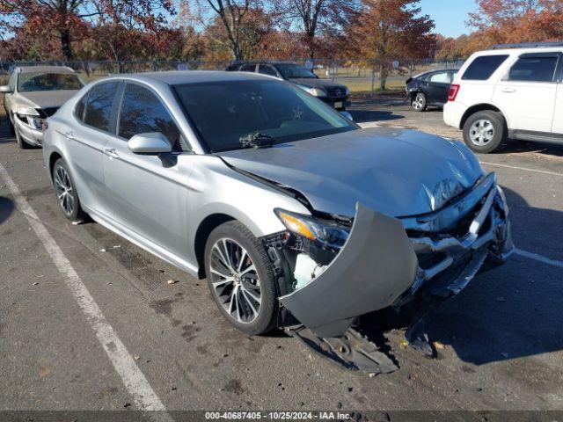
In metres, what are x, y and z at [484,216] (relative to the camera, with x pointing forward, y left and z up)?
(3.06, -1.33, -0.04)

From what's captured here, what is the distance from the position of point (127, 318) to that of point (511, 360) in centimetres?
269

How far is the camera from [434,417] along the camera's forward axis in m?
2.48

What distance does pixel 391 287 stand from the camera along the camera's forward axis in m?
2.46

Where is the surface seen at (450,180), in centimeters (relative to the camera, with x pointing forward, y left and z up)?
(317, -115, 21)

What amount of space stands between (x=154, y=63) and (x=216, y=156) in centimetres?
1735

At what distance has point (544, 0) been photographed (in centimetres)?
2636

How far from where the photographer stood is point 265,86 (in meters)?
4.35

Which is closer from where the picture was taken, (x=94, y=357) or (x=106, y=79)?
(x=94, y=357)

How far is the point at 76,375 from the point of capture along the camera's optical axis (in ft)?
9.53

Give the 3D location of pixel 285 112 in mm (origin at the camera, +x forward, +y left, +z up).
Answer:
(4164, -35, 881)

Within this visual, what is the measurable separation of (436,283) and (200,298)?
1906 millimetres

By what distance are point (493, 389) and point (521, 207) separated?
3.62 meters

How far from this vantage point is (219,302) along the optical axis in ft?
11.1

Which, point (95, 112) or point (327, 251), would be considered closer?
point (327, 251)

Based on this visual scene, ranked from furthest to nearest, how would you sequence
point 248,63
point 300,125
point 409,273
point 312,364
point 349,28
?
point 349,28 → point 248,63 → point 300,125 → point 312,364 → point 409,273

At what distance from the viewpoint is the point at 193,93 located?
386 centimetres

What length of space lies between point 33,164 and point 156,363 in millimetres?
7581

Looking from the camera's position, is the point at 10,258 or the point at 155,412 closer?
the point at 155,412

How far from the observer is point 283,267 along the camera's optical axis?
9.05ft

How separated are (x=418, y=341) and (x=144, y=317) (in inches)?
78.9

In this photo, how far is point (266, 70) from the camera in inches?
585

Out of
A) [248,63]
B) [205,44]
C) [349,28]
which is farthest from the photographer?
[205,44]
